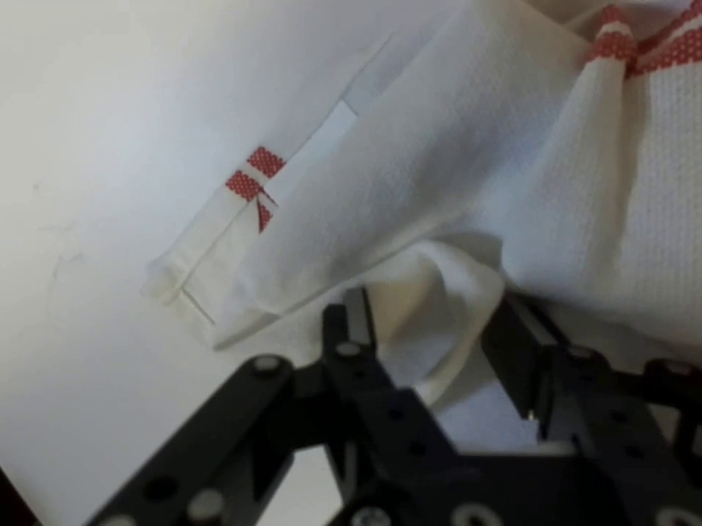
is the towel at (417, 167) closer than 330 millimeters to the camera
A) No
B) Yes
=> B
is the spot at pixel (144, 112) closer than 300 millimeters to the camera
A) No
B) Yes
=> B
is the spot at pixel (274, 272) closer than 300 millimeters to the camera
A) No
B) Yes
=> B
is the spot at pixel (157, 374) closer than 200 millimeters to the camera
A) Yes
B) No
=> B
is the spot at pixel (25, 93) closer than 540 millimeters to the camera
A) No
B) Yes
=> B
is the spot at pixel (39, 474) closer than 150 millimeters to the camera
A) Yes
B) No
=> B
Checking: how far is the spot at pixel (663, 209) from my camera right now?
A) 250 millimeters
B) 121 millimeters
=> B
